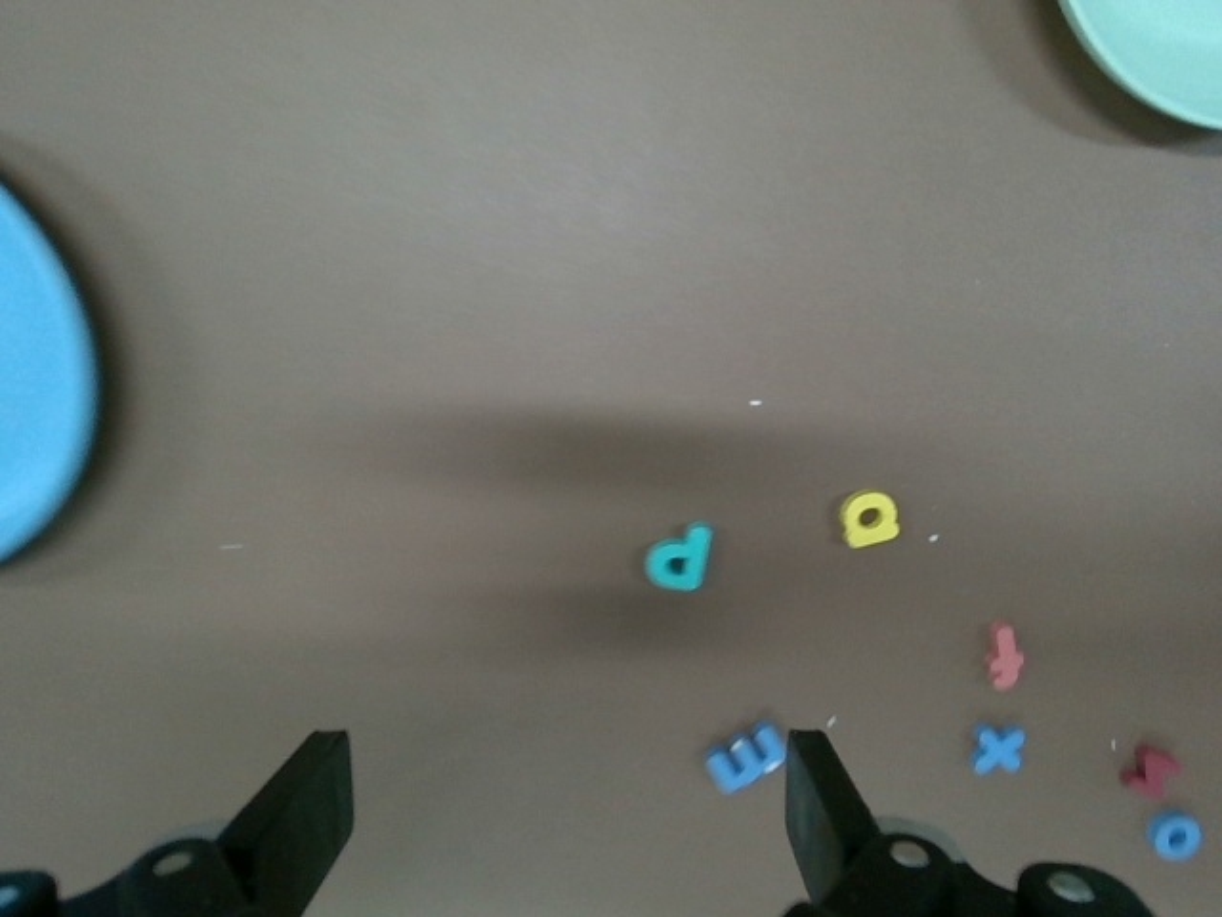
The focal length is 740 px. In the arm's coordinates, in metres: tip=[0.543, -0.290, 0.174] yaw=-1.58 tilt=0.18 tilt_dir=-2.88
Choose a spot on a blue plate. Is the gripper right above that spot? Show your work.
Blue plate: pixel (48, 363)
Going straight down, the gripper lands at: (575, 499)
Gap right in the image ≈ -0.219 m
Gap up in the image ≈ 0.068 m
Image right, in the arm's axes = (cos(yaw), sin(yaw)) = (cos(-1.58), sin(-1.58)) = (-0.009, -1.000)
Image up, in the arm's axes = (-sin(yaw), cos(yaw)) = (1.000, -0.009)
Move = gap right × image right + gap up × image up = -0.219 × (-0.009, -1.000) + 0.068 × (1.000, -0.009) = (0.070, 0.218) m
Goal = tip + move = (0.543, -0.290) + (0.070, 0.218) = (0.613, -0.072) m
Distance to move = √(0.070² + 0.218²) = 0.229 m
Lined up (within 0.02 m)? 0.229 ≥ 0.02, so no
